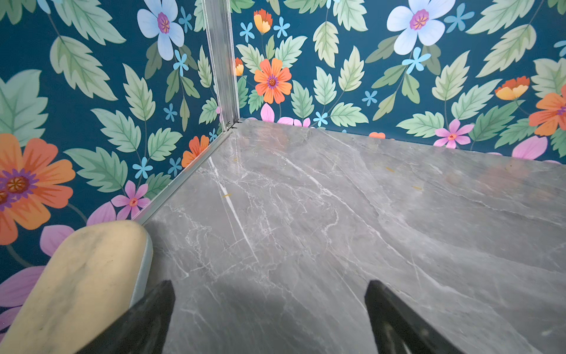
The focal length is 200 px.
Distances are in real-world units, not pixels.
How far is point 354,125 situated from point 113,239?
447mm

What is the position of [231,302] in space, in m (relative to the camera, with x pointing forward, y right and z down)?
(0.177, -0.036, 0.103)

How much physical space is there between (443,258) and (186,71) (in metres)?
0.459

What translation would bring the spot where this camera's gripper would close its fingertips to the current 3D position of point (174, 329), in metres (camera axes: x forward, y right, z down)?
(0.068, -0.078, 0.064)

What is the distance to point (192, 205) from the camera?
0.870 feet

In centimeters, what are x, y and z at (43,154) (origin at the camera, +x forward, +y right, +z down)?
(20.4, -23.5, -2.4)

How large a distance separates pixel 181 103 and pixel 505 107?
1.890 feet

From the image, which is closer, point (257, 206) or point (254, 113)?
point (257, 206)

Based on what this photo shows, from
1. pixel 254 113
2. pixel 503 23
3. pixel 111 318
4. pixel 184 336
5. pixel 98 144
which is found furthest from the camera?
pixel 254 113

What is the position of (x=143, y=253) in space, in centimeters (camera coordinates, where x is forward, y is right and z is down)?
(17.4, -11.2, 6.1)

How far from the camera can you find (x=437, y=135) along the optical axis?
39.9cm

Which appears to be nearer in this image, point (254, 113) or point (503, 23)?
point (503, 23)

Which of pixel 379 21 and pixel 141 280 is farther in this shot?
pixel 379 21

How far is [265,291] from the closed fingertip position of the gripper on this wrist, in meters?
0.102

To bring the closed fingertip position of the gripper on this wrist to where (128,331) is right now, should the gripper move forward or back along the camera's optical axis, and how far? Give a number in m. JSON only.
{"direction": "back", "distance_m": 0.028}

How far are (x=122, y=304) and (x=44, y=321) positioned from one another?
42 mm

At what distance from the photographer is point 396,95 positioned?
0.384 meters

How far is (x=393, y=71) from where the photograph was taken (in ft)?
1.199

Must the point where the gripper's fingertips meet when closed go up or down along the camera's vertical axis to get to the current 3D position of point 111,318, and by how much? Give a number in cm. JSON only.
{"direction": "down", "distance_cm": 3.6}

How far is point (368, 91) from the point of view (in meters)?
0.395

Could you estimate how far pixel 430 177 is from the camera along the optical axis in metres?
0.305

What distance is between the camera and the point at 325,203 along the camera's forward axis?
0.266m

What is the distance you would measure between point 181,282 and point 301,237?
12.9 centimetres

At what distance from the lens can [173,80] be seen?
0.345 metres

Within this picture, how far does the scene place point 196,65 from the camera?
1.283ft

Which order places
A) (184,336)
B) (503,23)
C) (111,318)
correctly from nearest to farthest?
(111,318) → (184,336) → (503,23)

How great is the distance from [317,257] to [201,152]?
34.6cm
